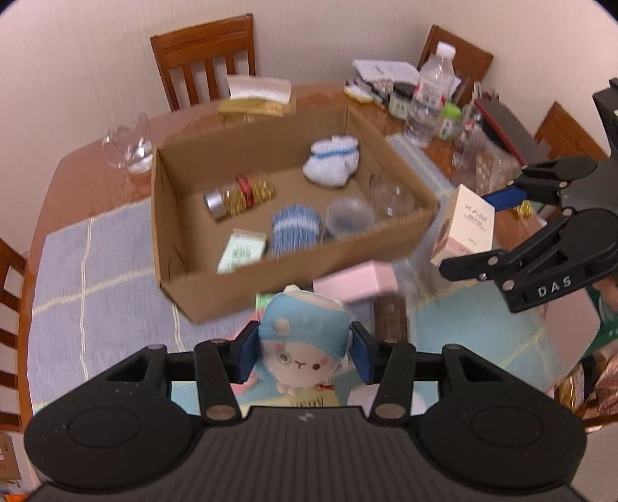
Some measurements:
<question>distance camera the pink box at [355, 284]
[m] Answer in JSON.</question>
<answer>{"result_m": 0.269}</answer>
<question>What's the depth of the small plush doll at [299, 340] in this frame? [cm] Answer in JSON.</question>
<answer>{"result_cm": 12.2}</answer>
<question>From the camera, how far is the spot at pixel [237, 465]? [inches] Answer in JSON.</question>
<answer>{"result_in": 1.7}</answer>
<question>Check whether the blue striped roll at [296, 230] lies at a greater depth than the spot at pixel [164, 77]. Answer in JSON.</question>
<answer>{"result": false}</answer>
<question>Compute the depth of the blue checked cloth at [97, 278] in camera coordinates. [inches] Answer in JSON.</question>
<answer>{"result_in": 12.7}</answer>
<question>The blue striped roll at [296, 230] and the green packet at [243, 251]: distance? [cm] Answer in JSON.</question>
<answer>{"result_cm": 6.6}</answer>
